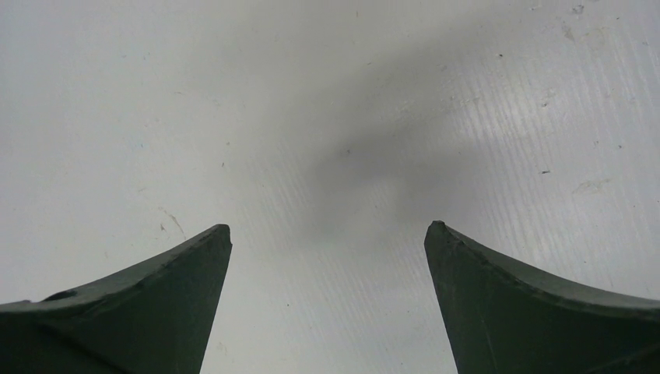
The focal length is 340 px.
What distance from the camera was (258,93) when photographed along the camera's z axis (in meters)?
0.235

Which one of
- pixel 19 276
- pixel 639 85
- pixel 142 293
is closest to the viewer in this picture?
pixel 142 293

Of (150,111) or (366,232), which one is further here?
(150,111)

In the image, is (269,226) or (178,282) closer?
(178,282)

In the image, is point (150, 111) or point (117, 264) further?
point (117, 264)

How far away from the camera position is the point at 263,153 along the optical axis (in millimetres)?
242

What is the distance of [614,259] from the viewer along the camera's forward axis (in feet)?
0.626

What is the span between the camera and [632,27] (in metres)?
0.170

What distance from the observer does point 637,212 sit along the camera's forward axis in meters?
0.184

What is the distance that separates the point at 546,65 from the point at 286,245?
0.654 ft

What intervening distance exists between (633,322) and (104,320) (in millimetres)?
91

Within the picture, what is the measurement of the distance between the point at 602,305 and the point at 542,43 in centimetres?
17.2

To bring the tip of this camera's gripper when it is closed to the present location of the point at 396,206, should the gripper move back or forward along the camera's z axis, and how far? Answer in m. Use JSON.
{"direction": "forward", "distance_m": 0.072}

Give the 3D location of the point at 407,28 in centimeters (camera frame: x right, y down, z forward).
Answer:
(4.5, -9.3, 19.9)

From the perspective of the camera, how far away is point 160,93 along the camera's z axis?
25.8cm

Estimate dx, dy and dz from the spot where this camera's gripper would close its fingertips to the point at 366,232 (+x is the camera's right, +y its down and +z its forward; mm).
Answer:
(25, 14, 82)

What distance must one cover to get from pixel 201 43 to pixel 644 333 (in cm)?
26.7

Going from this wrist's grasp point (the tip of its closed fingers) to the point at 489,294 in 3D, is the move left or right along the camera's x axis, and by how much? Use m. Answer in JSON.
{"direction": "right", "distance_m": 0.044}

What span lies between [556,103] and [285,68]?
0.164 meters

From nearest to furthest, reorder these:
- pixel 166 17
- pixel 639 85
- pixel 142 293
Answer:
1. pixel 142 293
2. pixel 639 85
3. pixel 166 17

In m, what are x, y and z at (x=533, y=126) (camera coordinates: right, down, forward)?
(0.115, -0.033, 0.190)

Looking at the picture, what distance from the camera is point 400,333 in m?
0.239

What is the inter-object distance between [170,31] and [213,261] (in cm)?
19.9

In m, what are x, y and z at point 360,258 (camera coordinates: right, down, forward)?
(0.020, 0.051, 0.236)

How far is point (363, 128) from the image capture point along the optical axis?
0.218 meters

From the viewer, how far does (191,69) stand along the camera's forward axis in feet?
0.808

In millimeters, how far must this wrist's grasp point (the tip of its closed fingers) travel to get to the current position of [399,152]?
88
